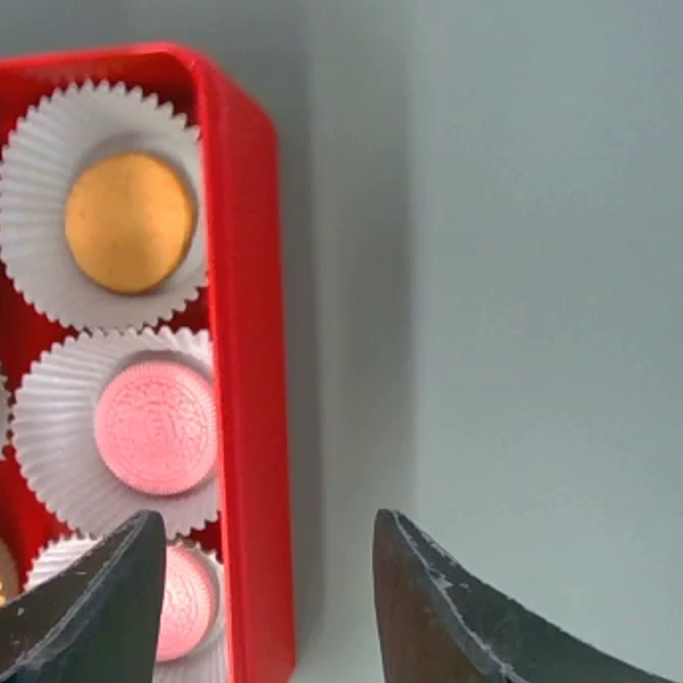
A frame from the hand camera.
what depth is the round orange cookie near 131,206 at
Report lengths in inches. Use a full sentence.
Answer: The round orange cookie near 131,206 appears at a camera distance of 9.4 in.
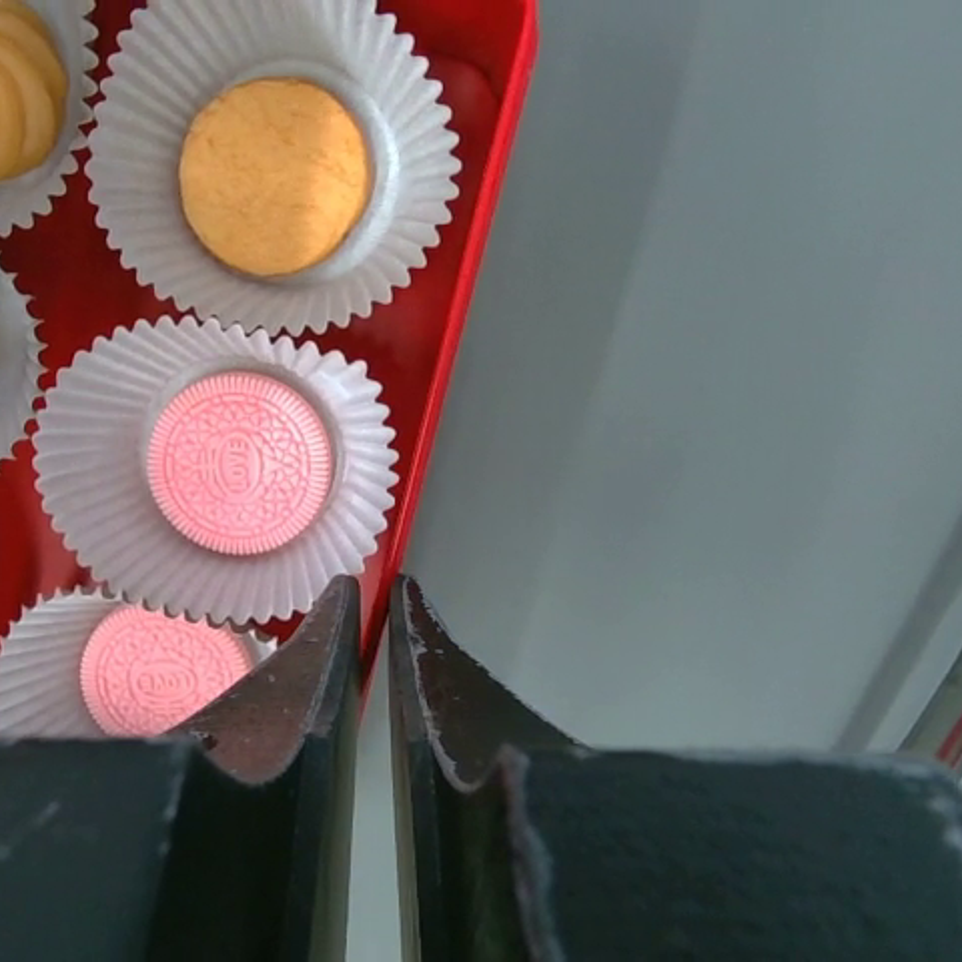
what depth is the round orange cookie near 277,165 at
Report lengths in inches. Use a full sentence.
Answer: The round orange cookie near 277,165 appears at a camera distance of 6.4 in.
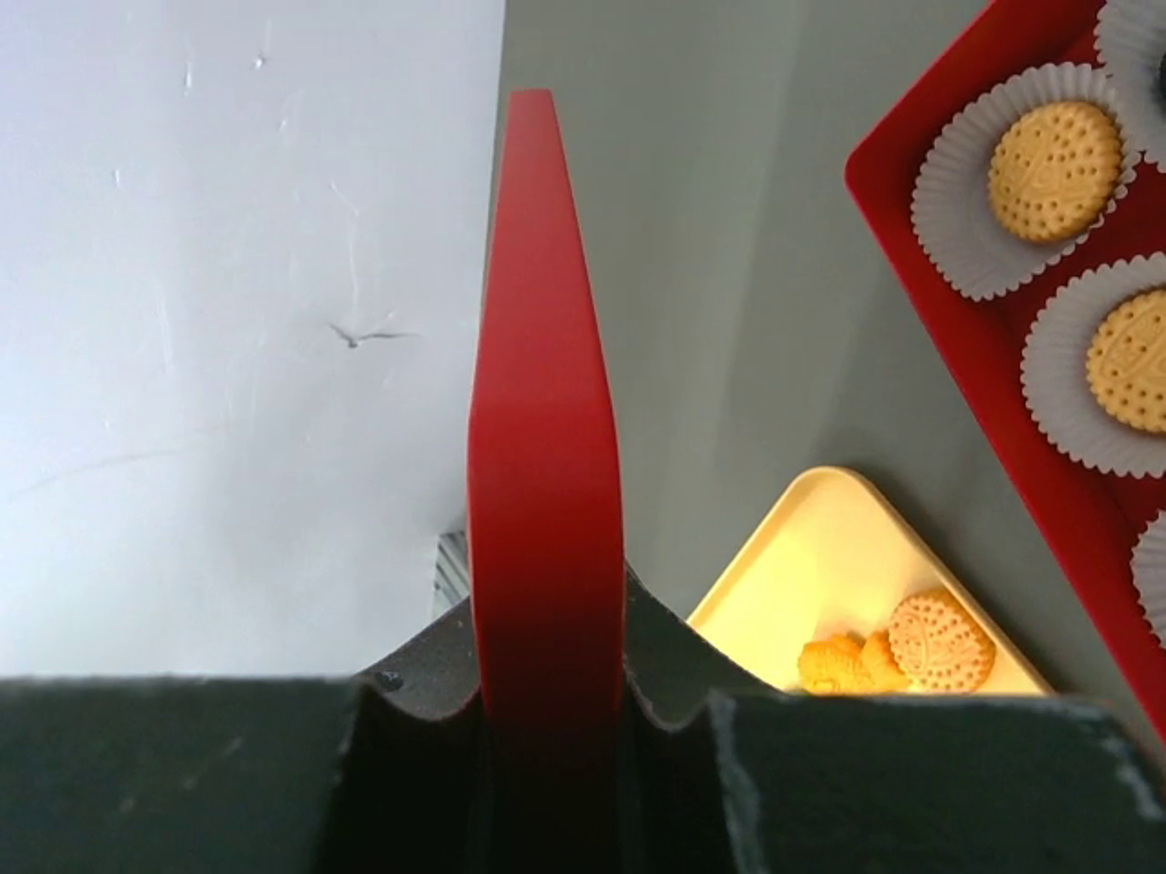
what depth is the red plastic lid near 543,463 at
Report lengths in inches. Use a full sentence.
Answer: The red plastic lid near 543,463 appears at a camera distance of 2.4 in.
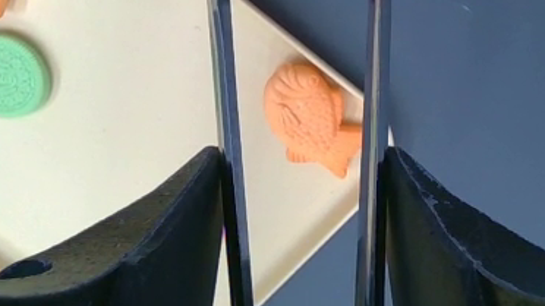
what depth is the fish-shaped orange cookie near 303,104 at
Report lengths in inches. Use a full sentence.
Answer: The fish-shaped orange cookie near 303,104 appears at a camera distance of 10.5 in.
